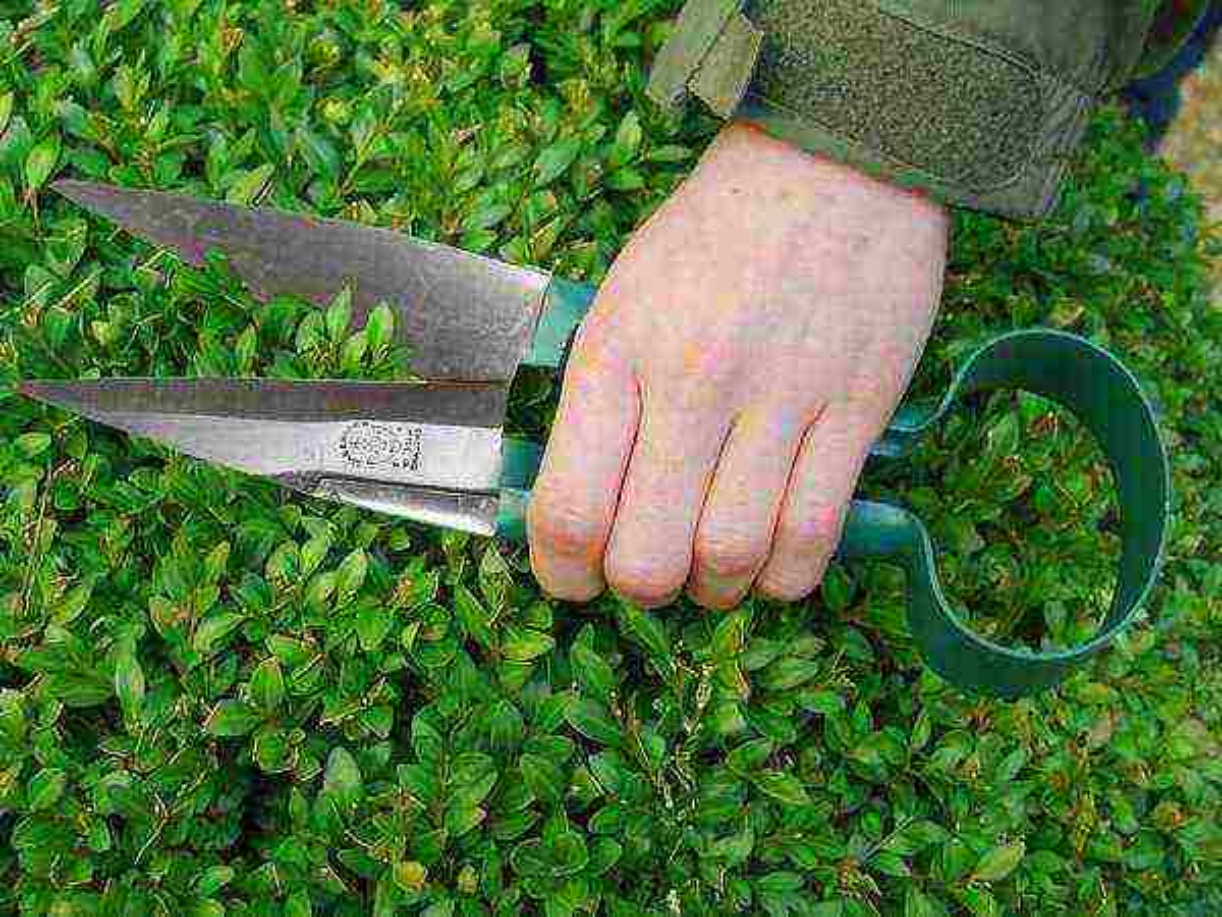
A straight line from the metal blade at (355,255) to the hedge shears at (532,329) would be 55 millimetres long.
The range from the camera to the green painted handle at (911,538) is 604 millimetres.
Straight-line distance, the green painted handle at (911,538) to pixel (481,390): 126 millimetres.
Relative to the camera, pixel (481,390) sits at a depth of 616 millimetres.
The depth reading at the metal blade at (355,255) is 626 millimetres.
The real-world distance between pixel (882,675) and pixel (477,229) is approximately 178 millimetres.
